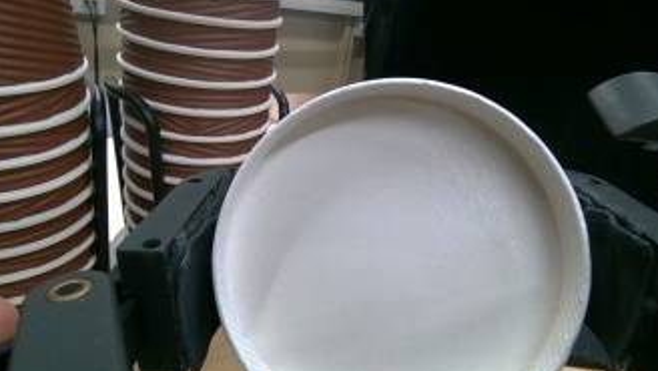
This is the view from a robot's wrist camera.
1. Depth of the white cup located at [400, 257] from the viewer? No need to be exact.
85 millimetres.
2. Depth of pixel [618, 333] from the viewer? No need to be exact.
74 millimetres.
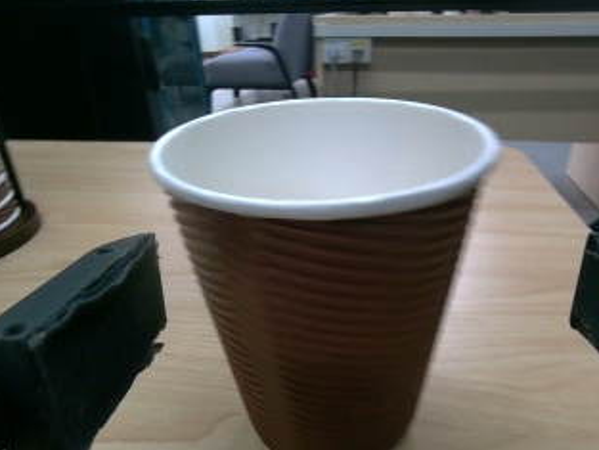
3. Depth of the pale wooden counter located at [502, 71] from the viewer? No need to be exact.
1369 millimetres.
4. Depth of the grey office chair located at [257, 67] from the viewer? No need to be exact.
3216 millimetres.
